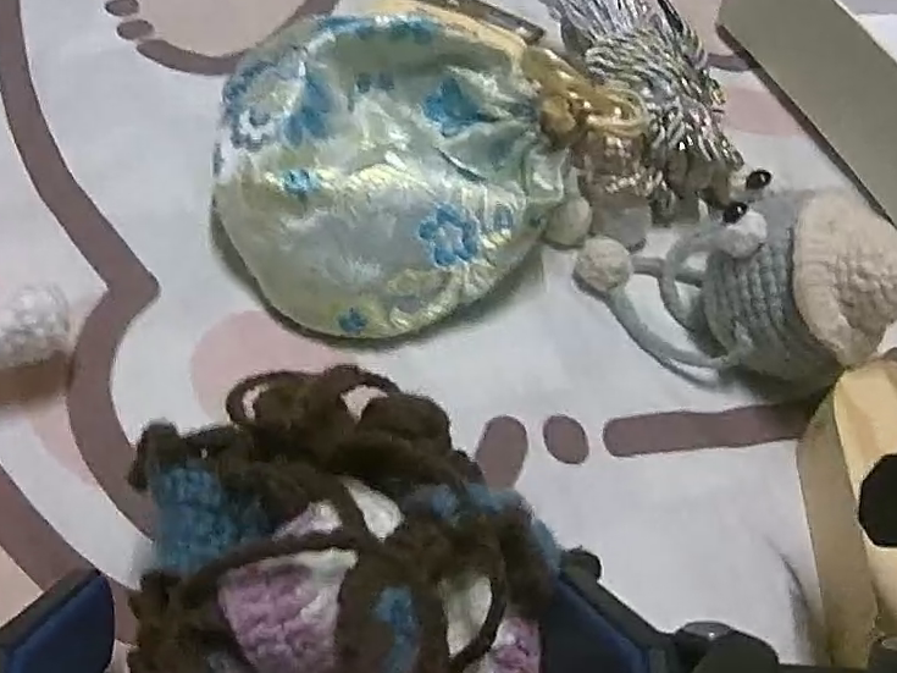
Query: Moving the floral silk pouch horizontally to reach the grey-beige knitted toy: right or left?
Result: Right.
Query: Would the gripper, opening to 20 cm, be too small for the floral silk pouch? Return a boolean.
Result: False
